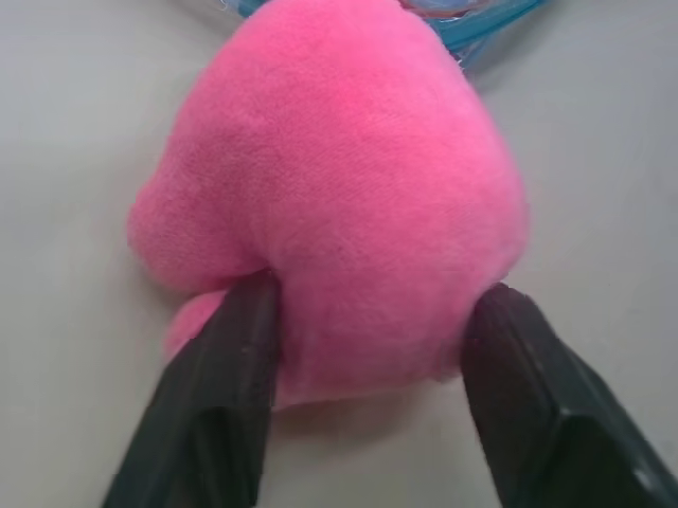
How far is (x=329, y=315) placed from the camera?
0.078 meters

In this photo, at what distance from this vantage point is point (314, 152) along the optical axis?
7.7 centimetres

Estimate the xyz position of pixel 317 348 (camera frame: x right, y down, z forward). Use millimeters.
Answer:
(-4, 18, 82)

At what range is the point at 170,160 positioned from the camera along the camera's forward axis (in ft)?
0.315

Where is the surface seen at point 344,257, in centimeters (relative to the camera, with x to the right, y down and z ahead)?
(0.1, 0.0, 7.4)

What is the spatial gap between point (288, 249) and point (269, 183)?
0.013 m

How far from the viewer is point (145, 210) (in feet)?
0.335

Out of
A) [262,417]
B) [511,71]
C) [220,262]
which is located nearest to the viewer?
[262,417]

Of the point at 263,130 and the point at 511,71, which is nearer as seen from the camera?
the point at 263,130

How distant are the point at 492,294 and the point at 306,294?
35mm

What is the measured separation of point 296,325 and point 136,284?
5.7cm

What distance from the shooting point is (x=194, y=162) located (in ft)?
0.292

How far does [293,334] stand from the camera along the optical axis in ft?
0.275

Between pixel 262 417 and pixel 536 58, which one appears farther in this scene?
pixel 536 58

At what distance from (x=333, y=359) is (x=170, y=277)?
5.0cm

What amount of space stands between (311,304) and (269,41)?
52 millimetres

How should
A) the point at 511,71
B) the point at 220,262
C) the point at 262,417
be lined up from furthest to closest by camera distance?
the point at 511,71, the point at 220,262, the point at 262,417

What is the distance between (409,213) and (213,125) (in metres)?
0.044

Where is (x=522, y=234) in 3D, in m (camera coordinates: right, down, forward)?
(0.038, -0.004, 0.085)

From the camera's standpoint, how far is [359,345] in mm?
78

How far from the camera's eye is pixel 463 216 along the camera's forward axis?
7.4 centimetres

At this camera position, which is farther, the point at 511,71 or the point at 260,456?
the point at 511,71

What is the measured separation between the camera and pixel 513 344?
0.068 meters
